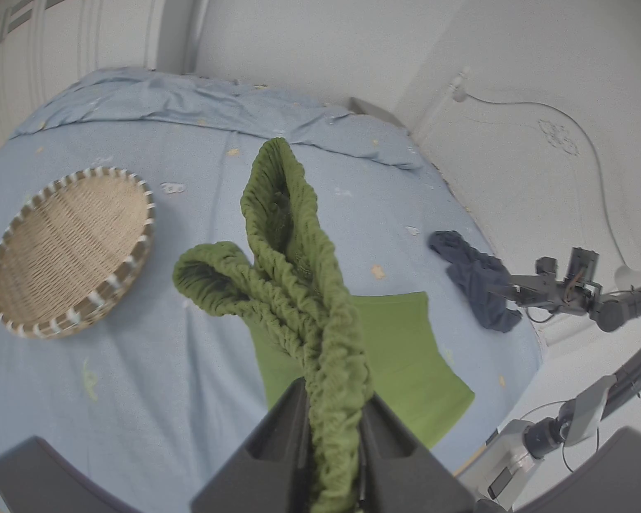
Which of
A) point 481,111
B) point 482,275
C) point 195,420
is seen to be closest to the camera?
point 195,420

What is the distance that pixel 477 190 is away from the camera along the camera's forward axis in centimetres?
87.6

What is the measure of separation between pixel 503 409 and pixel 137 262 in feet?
2.481

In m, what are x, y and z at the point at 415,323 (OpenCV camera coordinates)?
(0.179, 0.126, 0.372)

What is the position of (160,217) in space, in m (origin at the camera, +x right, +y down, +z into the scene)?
(-0.277, -0.071, 0.321)

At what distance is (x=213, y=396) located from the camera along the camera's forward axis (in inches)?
8.35

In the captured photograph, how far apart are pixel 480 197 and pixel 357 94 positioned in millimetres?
1199

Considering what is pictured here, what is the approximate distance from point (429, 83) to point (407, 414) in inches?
72.53

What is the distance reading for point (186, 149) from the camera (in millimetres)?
445

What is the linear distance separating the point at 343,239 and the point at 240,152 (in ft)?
1.132

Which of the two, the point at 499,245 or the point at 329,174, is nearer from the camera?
the point at 329,174

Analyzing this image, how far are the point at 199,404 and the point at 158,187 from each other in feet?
1.266

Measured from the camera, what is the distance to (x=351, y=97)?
1.413 metres

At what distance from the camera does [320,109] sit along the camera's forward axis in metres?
0.710

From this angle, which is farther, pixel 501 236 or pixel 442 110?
pixel 442 110

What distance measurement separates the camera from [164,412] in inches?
7.00

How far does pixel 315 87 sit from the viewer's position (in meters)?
1.320

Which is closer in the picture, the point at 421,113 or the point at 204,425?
the point at 204,425

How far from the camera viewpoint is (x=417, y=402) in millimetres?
271

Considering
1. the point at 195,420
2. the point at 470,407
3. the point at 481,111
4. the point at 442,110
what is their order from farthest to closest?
1. the point at 442,110
2. the point at 481,111
3. the point at 470,407
4. the point at 195,420

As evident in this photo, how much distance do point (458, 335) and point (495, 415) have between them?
8.62 inches

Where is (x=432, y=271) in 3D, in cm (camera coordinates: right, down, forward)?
(28.8, 3.7, 51.1)

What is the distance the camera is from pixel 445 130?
3.382 feet
